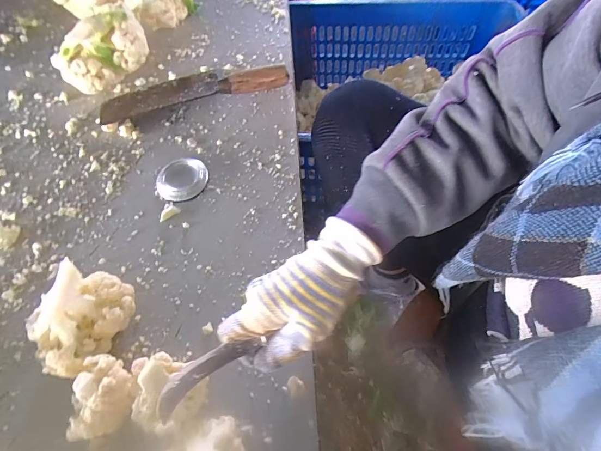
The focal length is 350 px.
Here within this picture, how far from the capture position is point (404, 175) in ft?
0.872

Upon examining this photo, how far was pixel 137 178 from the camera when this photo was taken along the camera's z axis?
44.4 cm

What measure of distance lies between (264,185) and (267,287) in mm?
190

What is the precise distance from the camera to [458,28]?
0.684 metres

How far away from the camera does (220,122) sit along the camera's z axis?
482 millimetres

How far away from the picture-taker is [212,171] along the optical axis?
44.1cm

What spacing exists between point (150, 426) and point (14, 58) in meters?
0.642

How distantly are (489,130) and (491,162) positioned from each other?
0.084 ft

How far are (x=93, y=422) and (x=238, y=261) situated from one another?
18.5 cm

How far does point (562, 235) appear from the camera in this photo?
16.0cm

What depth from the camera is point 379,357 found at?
1.835ft

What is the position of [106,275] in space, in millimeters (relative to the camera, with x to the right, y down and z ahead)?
(-184, 47, 328)

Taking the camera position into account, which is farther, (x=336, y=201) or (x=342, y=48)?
(x=342, y=48)

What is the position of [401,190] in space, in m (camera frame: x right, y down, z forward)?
(0.078, -0.027, 0.267)

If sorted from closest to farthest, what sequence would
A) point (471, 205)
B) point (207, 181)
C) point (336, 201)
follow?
point (471, 205) → point (336, 201) → point (207, 181)

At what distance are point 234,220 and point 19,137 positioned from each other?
351 millimetres

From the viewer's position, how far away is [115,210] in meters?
0.423

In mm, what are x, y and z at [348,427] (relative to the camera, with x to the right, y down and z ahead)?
(73, 309, 529)

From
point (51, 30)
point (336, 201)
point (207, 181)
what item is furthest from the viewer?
point (51, 30)

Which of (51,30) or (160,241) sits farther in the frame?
(51,30)

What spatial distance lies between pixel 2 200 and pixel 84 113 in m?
0.160

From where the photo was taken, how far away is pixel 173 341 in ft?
1.127

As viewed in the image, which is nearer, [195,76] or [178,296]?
[178,296]
